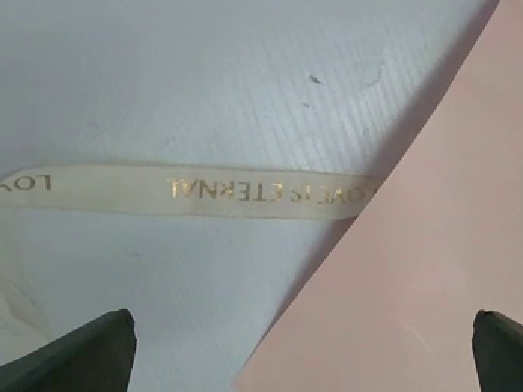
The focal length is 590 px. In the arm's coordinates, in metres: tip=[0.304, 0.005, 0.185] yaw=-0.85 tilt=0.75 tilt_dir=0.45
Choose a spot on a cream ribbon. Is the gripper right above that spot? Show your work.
Cream ribbon: at (199, 187)
Where the gripper would land: (227, 238)
Error right in the image ≈ -0.013 m
Error up in the image ≈ 0.026 m
Image right, in the arm's axes = (cos(yaw), sin(yaw)) = (cos(-0.85), sin(-0.85)) = (0.660, -0.751)
Image up, in the arm's axes = (-sin(yaw), cos(yaw)) = (0.751, 0.660)
Move = error right · image right + error up · image up = -0.013 · (0.660, -0.751) + 0.026 · (0.751, 0.660) = (0.011, 0.027) m
New position = tip + move = (0.304, 0.005) + (0.011, 0.027) = (0.315, 0.032) m
Distance to move = √(0.011² + 0.027²) = 0.029 m
Lined up (within 0.02 m)? 0.029 ≥ 0.02, so no
